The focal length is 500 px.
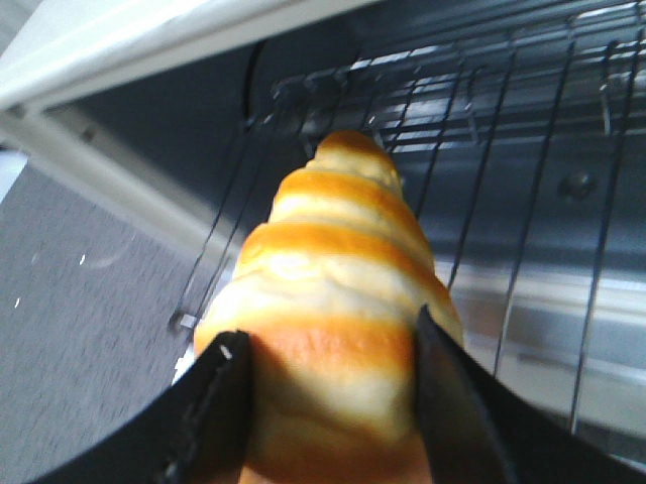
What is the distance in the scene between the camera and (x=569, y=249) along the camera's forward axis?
0.210 m

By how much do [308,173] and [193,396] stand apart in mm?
72

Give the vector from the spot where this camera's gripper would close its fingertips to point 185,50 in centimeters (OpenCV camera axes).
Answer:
(-3.8, -7.8, 1.3)

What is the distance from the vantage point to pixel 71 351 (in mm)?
462

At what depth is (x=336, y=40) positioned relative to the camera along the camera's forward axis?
13.73 inches

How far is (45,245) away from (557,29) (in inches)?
23.73

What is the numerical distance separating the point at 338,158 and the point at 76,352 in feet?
1.340

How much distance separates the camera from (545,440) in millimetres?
66

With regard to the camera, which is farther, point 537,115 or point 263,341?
point 537,115

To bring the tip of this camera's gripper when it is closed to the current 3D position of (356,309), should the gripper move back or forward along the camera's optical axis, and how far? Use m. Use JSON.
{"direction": "back", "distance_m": 0.018}

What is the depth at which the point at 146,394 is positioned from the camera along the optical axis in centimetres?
37.0

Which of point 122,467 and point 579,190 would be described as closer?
point 122,467

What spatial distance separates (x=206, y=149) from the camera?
0.939 feet

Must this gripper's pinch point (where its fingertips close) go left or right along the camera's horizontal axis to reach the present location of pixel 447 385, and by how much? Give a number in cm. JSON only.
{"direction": "right", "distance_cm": 1.8}

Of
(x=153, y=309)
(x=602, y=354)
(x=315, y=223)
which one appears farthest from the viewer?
(x=153, y=309)

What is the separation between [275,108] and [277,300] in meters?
0.234

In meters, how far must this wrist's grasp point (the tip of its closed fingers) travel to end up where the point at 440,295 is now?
0.031

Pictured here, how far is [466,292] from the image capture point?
222 millimetres

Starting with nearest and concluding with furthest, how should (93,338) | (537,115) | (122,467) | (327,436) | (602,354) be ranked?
(122,467)
(327,436)
(602,354)
(537,115)
(93,338)

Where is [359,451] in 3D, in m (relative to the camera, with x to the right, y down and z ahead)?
(0.007, 0.038, 0.086)

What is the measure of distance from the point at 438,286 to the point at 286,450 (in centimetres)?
5.5

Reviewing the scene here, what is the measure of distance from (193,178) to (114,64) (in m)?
0.146

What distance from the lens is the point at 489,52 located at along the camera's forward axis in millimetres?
289

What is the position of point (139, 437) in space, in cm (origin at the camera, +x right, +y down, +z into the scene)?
(-2.4, 2.7, 6.6)

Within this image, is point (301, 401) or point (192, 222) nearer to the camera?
point (301, 401)

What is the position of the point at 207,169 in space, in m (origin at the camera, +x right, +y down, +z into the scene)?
(-0.065, -0.035, 0.288)

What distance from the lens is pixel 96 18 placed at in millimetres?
149
